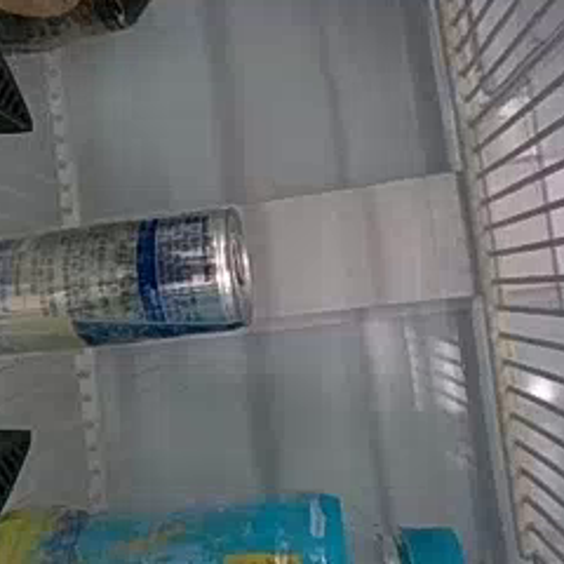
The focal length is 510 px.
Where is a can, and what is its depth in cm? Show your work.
Location: (95, 285)
Edge pixels: (82, 227), (96, 344)
Apparent size = sqrt((96 - 82)^2 + (344 - 227)^2) = 118 px
Physical size: about 4.9 cm
Depth = focal length * physical size / apparent size = 510 * 4.9 / 118 = 21.2 cm
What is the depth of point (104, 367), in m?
0.389
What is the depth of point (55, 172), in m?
0.371
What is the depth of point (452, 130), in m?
0.349
